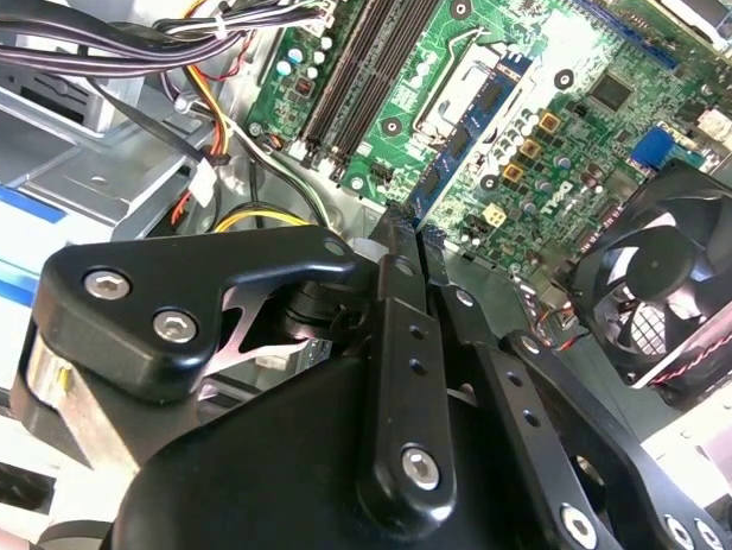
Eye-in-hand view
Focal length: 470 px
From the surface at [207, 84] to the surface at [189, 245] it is 20.7 centimeters.
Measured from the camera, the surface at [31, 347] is 7.7 centimeters away.
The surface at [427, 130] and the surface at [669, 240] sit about 14.7 centimeters from each other.
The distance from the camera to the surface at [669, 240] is 23.0 centimeters.
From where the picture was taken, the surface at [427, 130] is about 29.1 centimeters away.
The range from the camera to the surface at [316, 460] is 6.7 centimeters.
